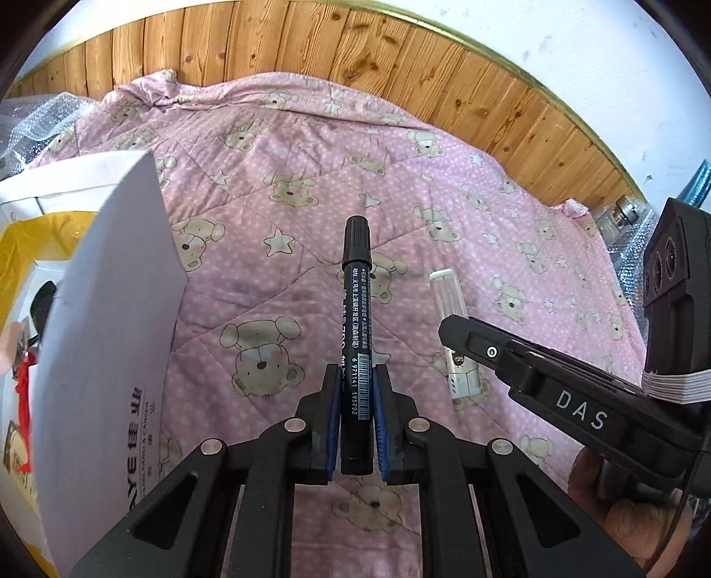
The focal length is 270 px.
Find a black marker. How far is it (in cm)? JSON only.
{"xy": [355, 311], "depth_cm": 12.8}
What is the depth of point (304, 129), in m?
0.334
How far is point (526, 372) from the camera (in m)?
0.086
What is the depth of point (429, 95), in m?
0.347
